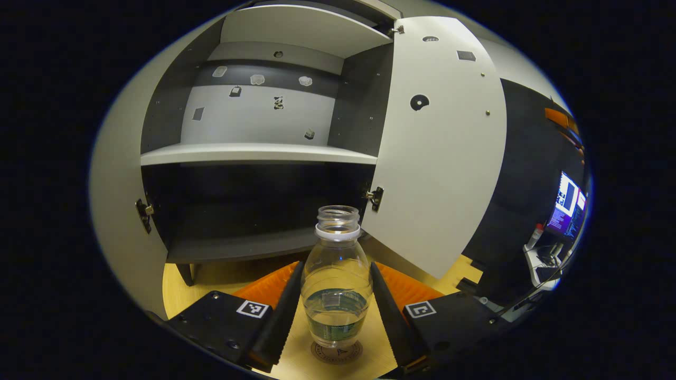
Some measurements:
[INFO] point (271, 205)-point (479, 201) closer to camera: Point (479, 201)
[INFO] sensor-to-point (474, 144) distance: 0.182 m
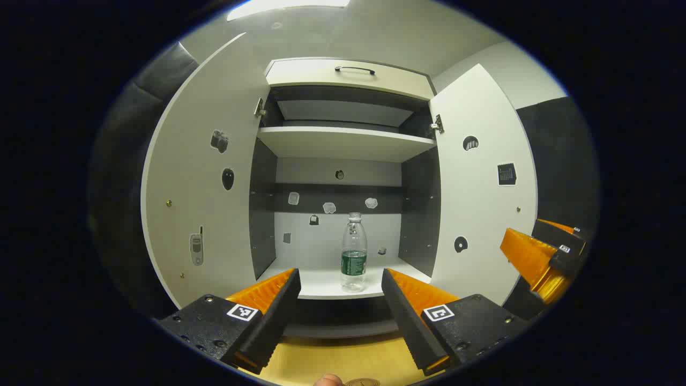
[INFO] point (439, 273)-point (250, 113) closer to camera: Point (250, 113)
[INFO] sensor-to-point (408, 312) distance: 0.071 m
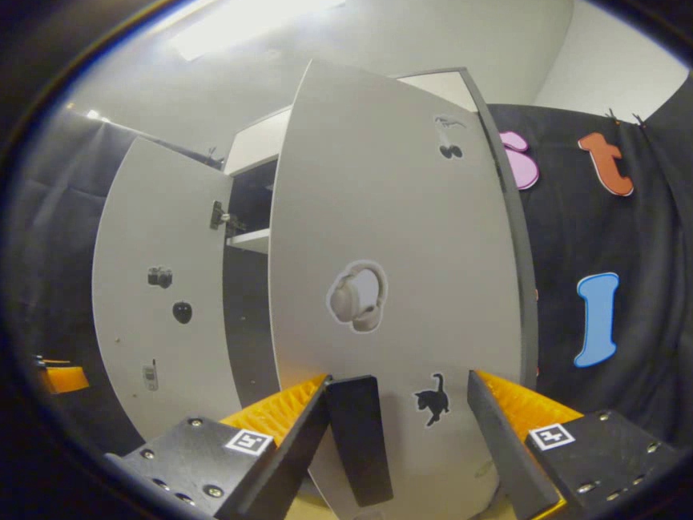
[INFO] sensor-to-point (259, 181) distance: 0.516 m
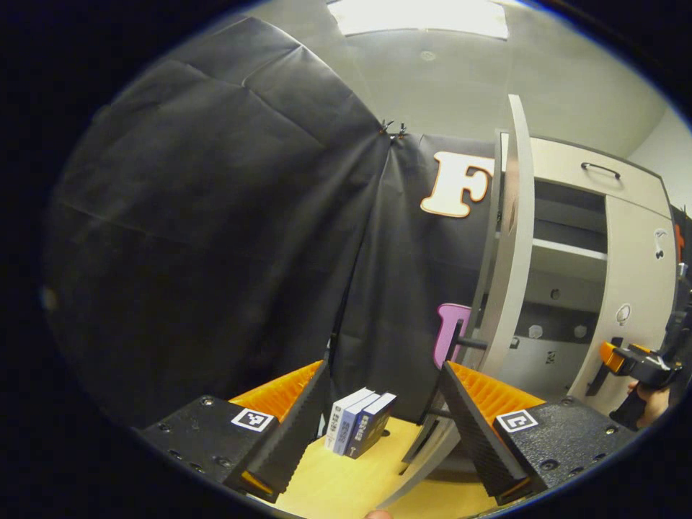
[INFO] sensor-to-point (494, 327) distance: 0.142 m
